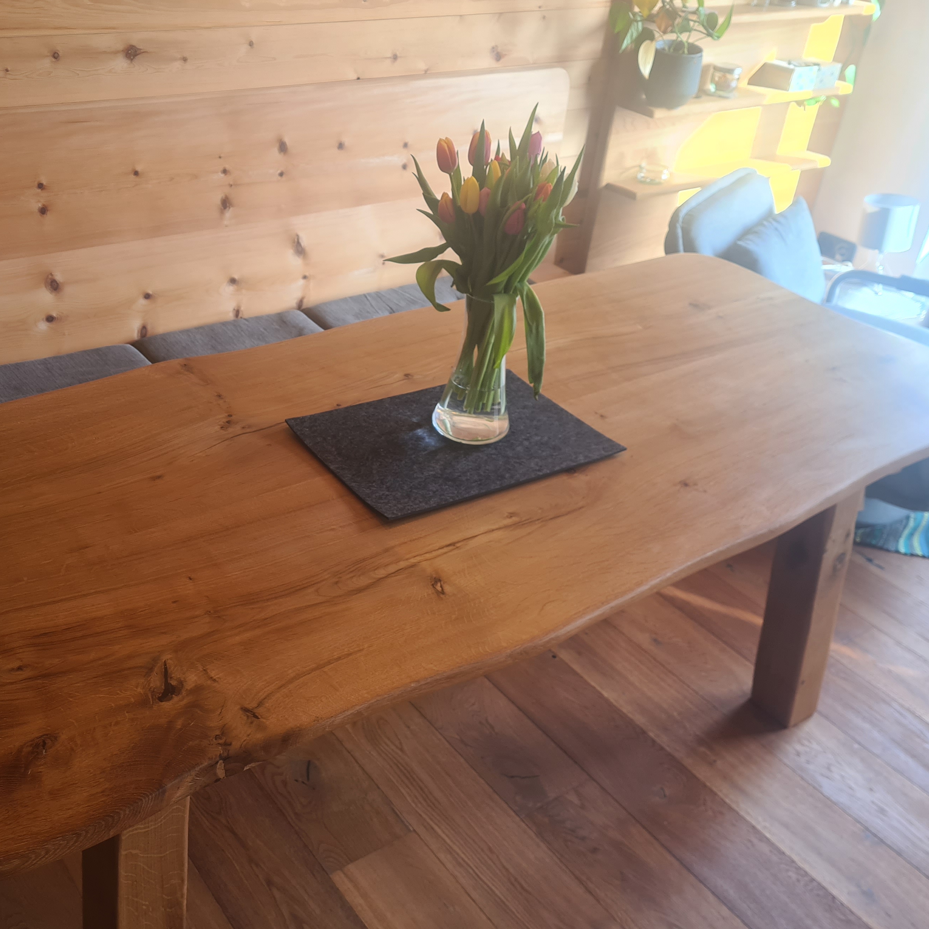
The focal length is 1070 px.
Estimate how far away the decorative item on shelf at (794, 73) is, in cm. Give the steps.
Endpoints: (751, 75), (839, 75)
Actual span ≈ 27.9 cm
Span in pixels = 839 - 751 = 88 px
Distance = focal length × actual span / span in pixels = 1070 × 27.9 / 88 = 339.2 cm
